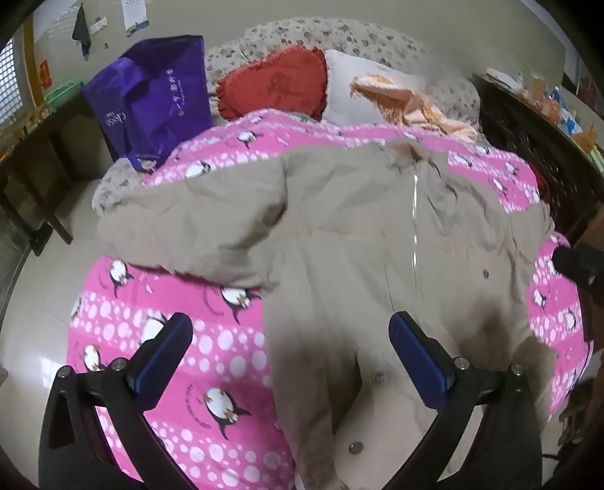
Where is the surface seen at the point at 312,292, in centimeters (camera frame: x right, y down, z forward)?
(2.3, 4.8, 23.9)

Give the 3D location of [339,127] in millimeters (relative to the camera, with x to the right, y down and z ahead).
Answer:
(122, -295, 517)

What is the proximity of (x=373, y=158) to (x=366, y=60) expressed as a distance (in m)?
0.61

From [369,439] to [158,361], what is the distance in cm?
21.7

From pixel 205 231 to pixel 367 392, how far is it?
0.24 m

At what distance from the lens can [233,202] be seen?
0.27 meters

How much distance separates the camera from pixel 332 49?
2.097ft

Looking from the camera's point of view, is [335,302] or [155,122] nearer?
[335,302]

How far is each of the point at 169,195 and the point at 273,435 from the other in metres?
0.35

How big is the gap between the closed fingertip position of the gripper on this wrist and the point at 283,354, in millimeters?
103

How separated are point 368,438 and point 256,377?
13.6 centimetres

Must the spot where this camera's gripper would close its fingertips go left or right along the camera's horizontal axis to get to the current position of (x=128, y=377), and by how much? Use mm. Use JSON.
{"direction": "left", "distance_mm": 55}

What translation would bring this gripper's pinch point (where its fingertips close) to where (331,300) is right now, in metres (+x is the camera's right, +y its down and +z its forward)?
(0.044, 0.023, 0.108)

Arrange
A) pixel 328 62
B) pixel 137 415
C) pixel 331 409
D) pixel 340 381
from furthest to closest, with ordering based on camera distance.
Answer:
1. pixel 328 62
2. pixel 340 381
3. pixel 331 409
4. pixel 137 415

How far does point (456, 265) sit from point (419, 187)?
0.427 ft

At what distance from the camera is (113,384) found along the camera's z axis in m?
0.05

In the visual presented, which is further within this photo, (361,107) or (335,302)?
(361,107)

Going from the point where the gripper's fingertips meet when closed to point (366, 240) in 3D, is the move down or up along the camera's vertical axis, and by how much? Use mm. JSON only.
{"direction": "up", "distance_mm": 43}

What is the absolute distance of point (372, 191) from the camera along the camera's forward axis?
311 mm

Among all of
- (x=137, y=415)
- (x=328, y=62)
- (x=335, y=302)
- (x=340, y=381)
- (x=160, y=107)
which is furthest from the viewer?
(x=328, y=62)

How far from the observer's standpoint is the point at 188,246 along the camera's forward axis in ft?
0.81

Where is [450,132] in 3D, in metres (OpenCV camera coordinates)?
(0.536, -0.381, 0.573)

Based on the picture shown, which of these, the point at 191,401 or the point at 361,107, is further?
the point at 361,107

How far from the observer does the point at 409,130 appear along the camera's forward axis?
482mm

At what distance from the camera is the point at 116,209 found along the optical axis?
0.32 m

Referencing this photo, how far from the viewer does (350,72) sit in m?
0.61

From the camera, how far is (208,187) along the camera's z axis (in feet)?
1.00
